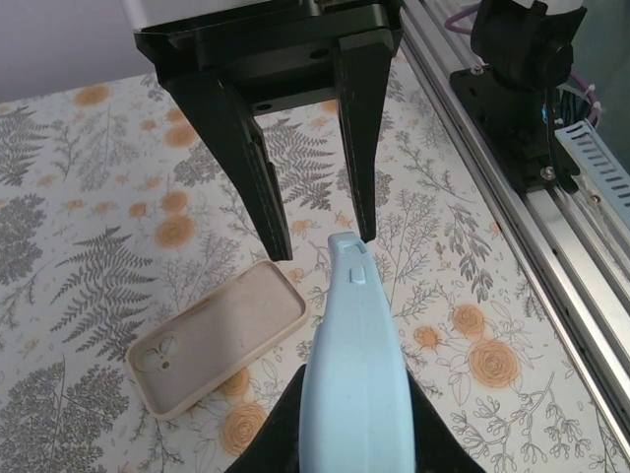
Measure the empty beige phone case for me, longest side. Tell me briefly.
=> Estimated 153 mm.
I need the actual distance from the empty beige phone case at (217, 335) to the metal rail at (556, 227), not the on-screen one. Tell me briefly.
=> Roughly 332 mm.
